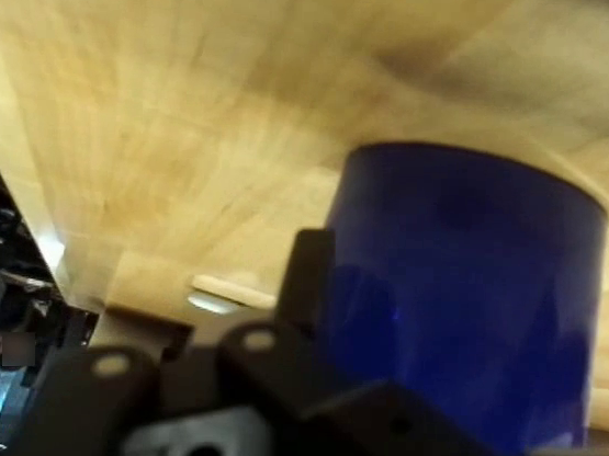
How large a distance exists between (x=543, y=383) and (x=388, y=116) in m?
0.063

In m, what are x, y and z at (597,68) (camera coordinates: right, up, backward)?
(0.044, 0.024, -0.116)

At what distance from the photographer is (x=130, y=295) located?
79.8 centimetres

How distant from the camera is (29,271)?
483.1cm

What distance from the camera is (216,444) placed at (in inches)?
4.58

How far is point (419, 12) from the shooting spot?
117 mm

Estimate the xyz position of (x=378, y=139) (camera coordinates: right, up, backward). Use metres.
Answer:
(0.016, 0.020, -0.178)

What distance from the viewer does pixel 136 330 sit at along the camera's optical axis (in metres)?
1.097

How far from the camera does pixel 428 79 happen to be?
139 mm

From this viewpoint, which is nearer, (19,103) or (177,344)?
(19,103)

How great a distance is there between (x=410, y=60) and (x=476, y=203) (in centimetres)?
4.3

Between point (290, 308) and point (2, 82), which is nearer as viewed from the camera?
point (290, 308)

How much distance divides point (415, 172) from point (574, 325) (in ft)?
0.156

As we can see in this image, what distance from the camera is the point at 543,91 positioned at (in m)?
0.129

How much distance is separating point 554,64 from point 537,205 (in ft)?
0.171

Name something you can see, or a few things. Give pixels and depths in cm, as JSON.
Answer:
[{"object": "blue cup", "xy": [460, 291], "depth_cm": 16.2}]

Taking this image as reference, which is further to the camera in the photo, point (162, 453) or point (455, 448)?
point (162, 453)

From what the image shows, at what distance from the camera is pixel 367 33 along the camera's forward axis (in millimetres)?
128
